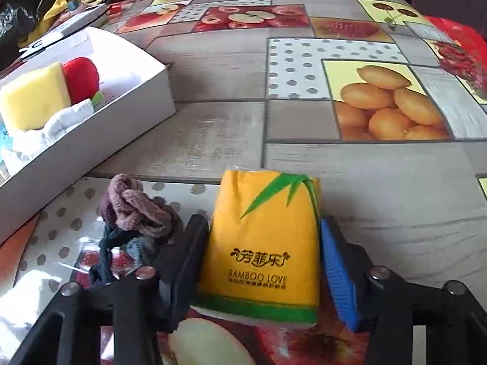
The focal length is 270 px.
1. From the camera's view, does putting your hand on the right side of the yellow tissue pack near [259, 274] and pushing move the yellow tissue pack toward the yellow sponge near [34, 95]?
a) yes b) no
a
2. If a robot sorting these two by position mixed up its rule and ordered them left-to-right instead of right-to-left, which comes first, the yellow tissue pack or the yellow sponge?
a) the yellow sponge b) the yellow tissue pack
a
